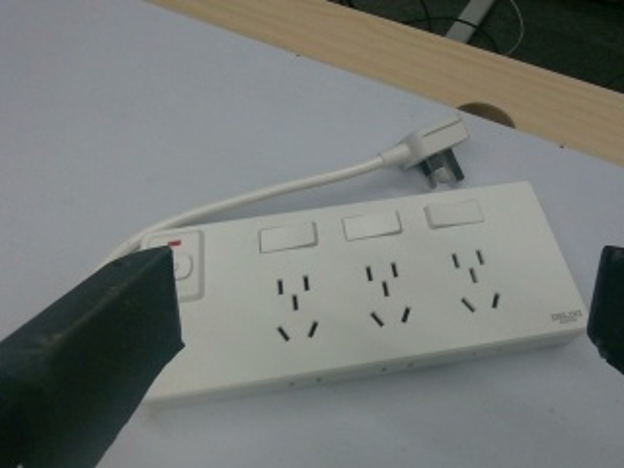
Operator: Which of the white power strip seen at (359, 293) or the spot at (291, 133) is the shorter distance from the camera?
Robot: white power strip seen at (359, 293)
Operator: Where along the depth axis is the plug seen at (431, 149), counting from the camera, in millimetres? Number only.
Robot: 234
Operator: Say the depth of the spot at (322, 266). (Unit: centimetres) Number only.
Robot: 21.2
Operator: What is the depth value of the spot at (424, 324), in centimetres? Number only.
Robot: 19.4
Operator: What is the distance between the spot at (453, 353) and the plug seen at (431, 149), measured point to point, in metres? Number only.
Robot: 0.112
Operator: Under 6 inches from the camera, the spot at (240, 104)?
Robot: nope
